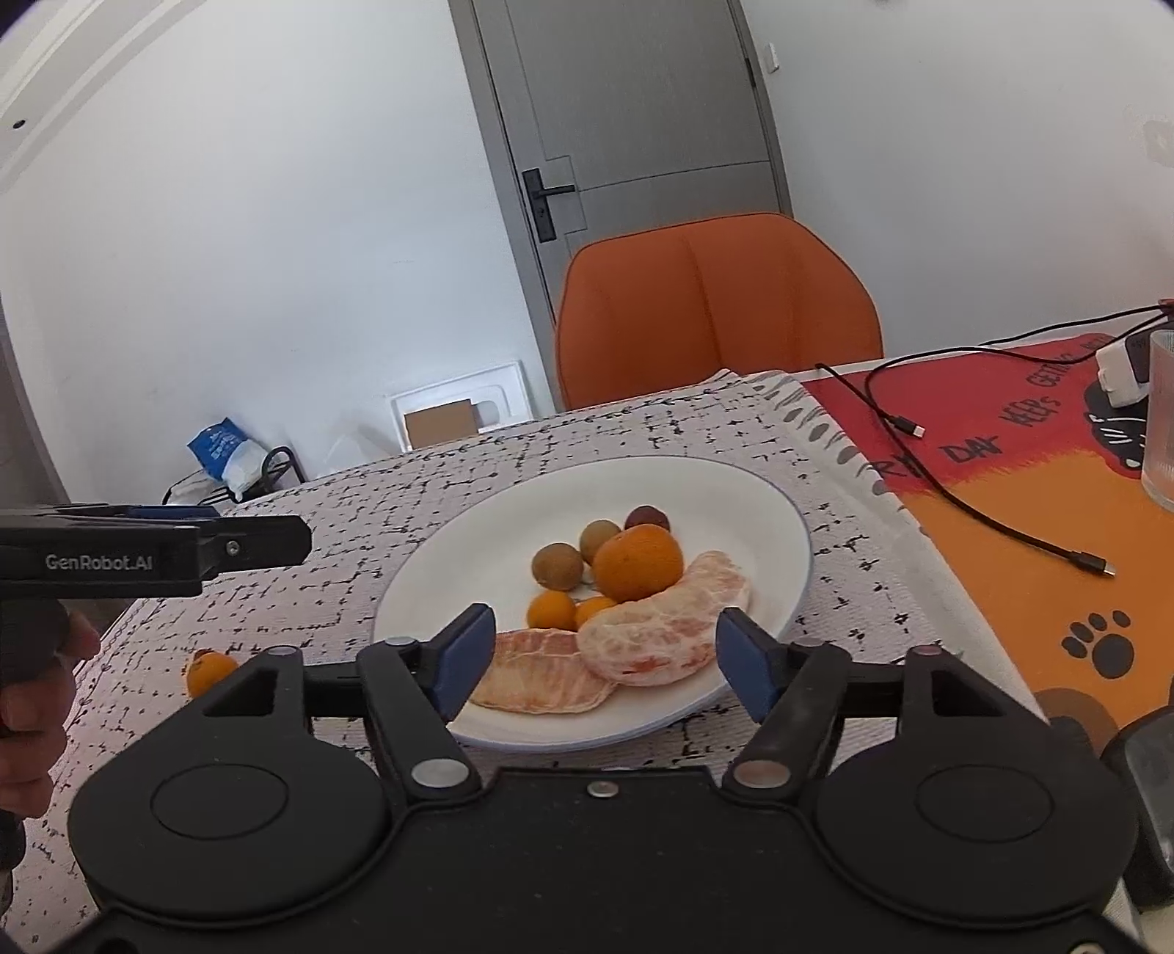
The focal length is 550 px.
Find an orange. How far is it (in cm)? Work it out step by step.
Pixel: (642, 561)
Edges: (595, 581), (679, 545)
Size in pixels = sqrt((679 - 595)^2 + (581 - 545)^2) = 91 px
Physical size ≈ 4.1 cm
Depth = focal length * physical size / size in pixels = 550 * 4.1 / 91 = 24.8 cm
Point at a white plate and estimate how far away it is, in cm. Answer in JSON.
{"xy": [715, 505], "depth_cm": 28.7}
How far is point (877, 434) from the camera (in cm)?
36.9
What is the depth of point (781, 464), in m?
0.357
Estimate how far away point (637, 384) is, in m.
0.739
